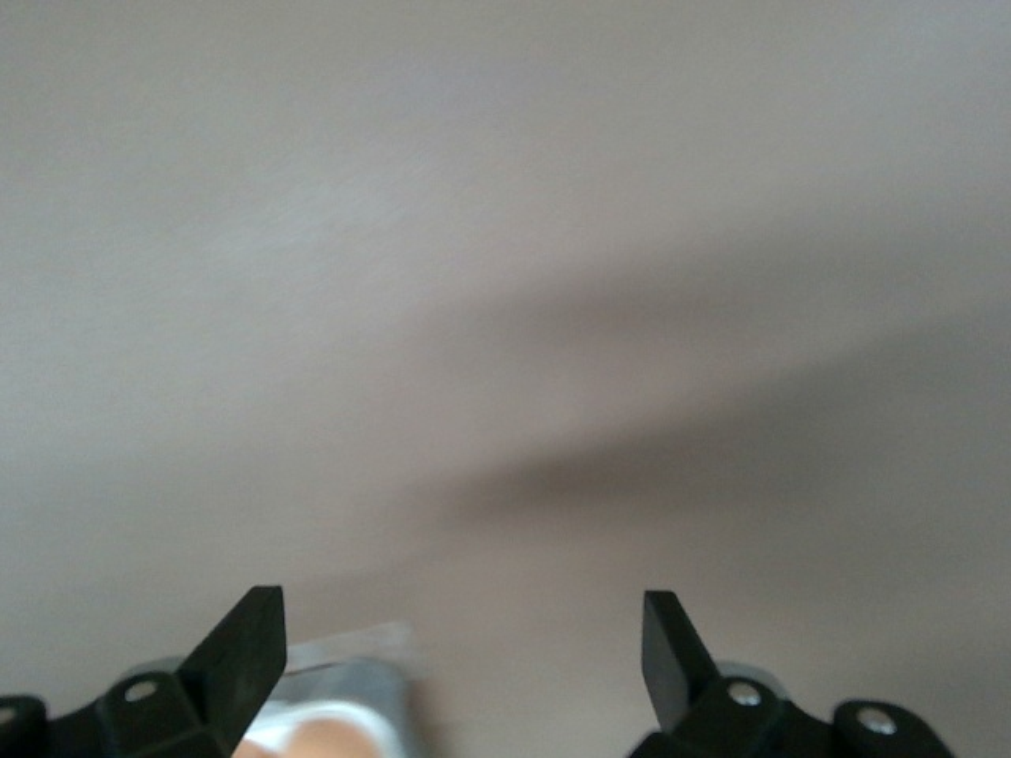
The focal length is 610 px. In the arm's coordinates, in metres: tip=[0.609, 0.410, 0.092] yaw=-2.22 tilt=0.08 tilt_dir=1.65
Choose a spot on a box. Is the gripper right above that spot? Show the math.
Box: at (340, 708)
Spot straight below the gripper: (495, 483)
Error right in the image ≈ -0.063 m
Error up in the image ≈ -0.088 m
Image right, in the arm's axes = (cos(yaw), sin(yaw)) = (cos(-2.22), sin(-2.22)) = (-0.605, -0.797)
Image up, in the arm's axes = (-sin(yaw), cos(yaw)) = (0.797, -0.605)
Move = error right × image right + error up × image up = -0.063 × (-0.605, -0.797) + (-0.088) × (0.797, -0.605) = (-0.032, 0.103) m
Target = tip + move = (0.609, 0.410) + (-0.032, 0.103) = (0.577, 0.513) m
Length of the move = √((-0.032)² + 0.103²) = 0.108 m
Lined up (within 0.02 m)? 0.108 ≥ 0.02, so no
